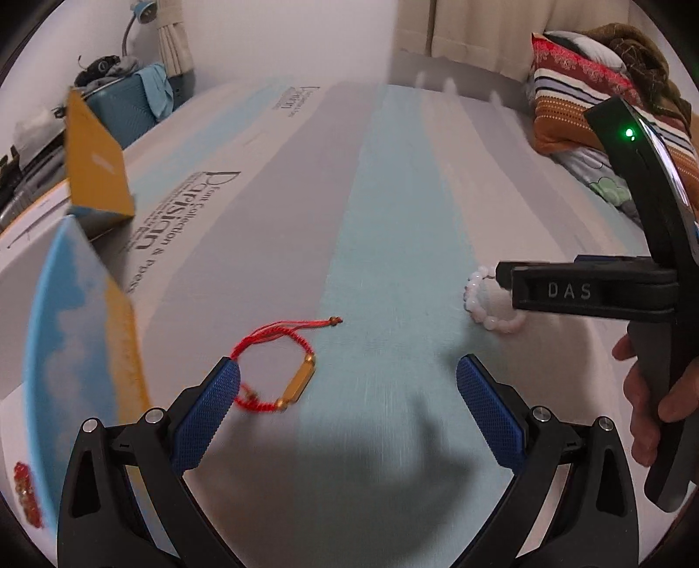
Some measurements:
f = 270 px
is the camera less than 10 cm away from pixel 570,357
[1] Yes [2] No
2
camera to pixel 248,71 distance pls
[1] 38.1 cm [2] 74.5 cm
2
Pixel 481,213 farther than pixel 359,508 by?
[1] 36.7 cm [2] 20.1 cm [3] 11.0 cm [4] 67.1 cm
2
